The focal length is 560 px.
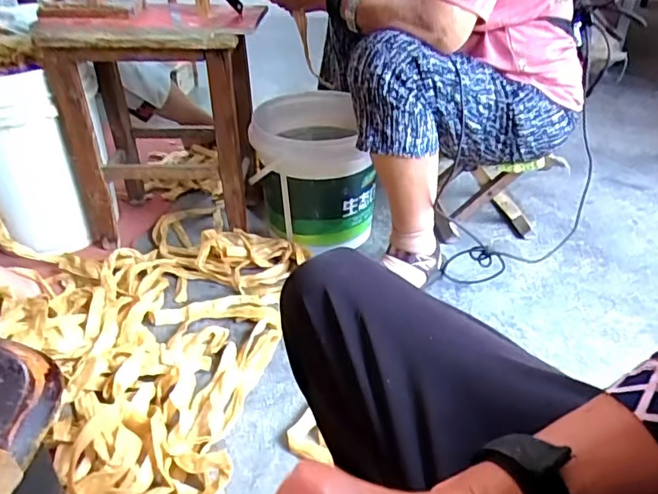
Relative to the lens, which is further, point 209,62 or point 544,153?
point 544,153

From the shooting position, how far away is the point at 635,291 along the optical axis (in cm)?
105.9

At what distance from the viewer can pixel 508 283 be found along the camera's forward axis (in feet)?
3.496

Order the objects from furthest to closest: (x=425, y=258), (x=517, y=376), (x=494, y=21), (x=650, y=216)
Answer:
(x=650, y=216) > (x=425, y=258) > (x=494, y=21) > (x=517, y=376)

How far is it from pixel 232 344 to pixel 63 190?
18.15 inches

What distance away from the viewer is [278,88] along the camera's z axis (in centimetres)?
185.3

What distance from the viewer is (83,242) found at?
1125 millimetres

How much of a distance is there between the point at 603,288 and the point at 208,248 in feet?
2.496

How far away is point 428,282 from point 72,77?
721 mm

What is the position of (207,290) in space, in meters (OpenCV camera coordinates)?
(-0.231, 0.083, 1.059)

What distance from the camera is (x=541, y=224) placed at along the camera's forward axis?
1244 millimetres

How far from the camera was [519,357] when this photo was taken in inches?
14.74

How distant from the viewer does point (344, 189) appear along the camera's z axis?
1.058 meters

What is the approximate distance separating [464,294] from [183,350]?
20.24 inches

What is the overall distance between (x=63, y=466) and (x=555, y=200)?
3.811ft

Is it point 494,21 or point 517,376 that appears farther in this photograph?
point 494,21

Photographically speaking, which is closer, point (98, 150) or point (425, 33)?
point (425, 33)

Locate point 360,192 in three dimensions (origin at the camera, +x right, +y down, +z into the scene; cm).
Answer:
(6.1, -10.7, 109.0)

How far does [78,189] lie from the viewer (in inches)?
41.90

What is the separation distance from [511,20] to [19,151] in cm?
86.7

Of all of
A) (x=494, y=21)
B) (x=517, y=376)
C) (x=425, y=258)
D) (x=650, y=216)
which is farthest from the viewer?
(x=650, y=216)

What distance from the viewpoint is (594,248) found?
1175mm

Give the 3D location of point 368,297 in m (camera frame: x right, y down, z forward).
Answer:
(0.029, 0.037, 0.405)
